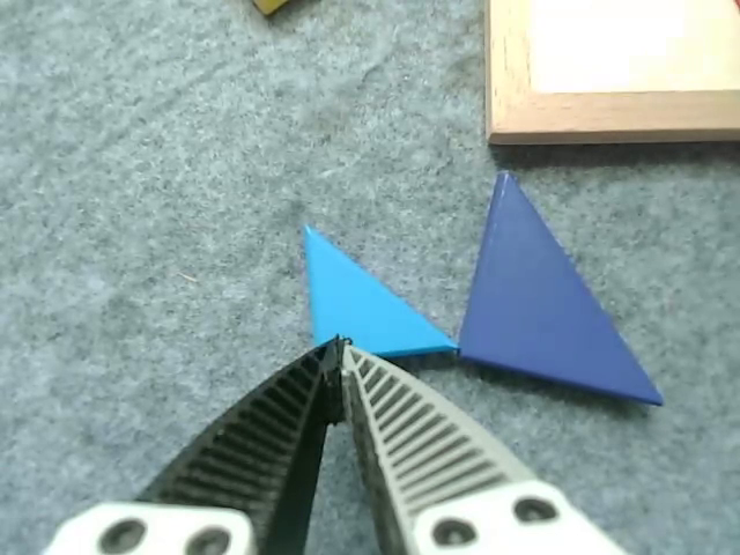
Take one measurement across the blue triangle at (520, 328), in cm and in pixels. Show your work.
Physical size ≈ 3.1 cm
Opposite edges: (475, 359), (586, 285)
Size in pixels = sqrt((586 - 475)^2 + (359 - 285)^2) = 133 px
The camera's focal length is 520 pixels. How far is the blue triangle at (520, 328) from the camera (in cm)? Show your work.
Distance = focal length * physical size / size in pixels = 520 * 3.1 / 133 = 12.1 cm
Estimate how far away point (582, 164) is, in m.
0.134
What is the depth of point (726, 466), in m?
0.126
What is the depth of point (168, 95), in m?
0.143
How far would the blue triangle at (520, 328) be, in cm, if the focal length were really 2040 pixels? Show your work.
Distance = focal length * physical size / size in pixels = 2040 * 3.1 / 133 = 47.5 cm
